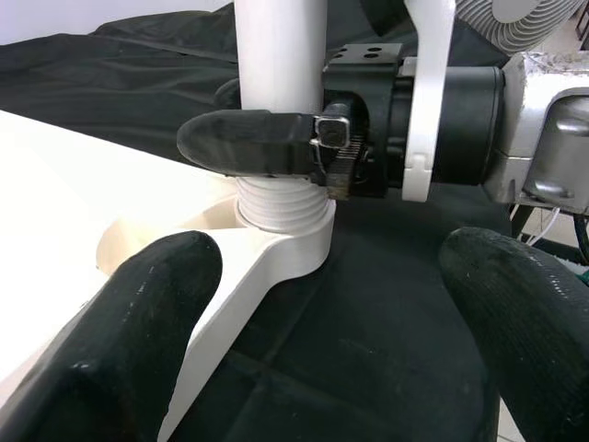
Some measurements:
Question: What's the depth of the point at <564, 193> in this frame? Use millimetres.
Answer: ~130 millimeters

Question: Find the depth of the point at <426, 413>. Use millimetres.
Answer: ~166 millimeters

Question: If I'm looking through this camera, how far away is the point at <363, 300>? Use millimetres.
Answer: ~215 millimeters

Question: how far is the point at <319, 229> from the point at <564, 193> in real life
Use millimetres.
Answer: ~108 millimeters

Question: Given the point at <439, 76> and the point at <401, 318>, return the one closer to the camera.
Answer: The point at <439, 76>

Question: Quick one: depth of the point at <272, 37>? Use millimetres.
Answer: ~137 millimeters

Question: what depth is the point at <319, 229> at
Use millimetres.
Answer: ~200 millimeters

